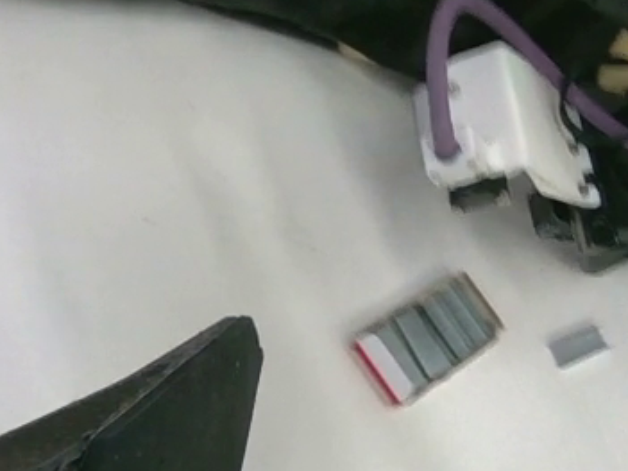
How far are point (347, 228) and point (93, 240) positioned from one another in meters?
0.123

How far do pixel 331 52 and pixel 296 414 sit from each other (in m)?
0.212

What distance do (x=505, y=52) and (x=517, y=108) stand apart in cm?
2.6

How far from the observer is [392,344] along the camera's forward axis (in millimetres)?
388

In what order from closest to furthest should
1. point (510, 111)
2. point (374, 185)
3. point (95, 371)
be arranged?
point (510, 111) → point (95, 371) → point (374, 185)

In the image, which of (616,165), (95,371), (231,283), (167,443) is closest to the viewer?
(167,443)

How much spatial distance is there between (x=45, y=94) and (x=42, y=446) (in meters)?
0.346

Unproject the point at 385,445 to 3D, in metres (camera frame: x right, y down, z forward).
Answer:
(0.035, 0.101, 0.372)

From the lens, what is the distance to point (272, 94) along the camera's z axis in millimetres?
440

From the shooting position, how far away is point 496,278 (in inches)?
16.67

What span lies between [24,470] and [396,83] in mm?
404

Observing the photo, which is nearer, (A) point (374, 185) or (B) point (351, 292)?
(B) point (351, 292)

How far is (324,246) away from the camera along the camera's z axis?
40.9 cm

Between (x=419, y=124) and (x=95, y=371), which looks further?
(x=95, y=371)

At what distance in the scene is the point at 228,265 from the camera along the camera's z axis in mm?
393

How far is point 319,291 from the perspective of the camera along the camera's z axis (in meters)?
0.398

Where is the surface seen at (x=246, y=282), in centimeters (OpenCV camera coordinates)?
(-3.1, 2.3, 39.1)

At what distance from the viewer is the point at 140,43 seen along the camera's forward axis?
1.423 feet

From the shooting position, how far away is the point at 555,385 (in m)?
0.404

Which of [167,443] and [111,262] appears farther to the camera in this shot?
[111,262]

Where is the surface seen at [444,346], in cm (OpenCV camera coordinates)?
(6.8, 5.7, 39.3)

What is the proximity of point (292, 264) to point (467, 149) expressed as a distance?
0.144 m

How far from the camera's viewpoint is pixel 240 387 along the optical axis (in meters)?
0.140
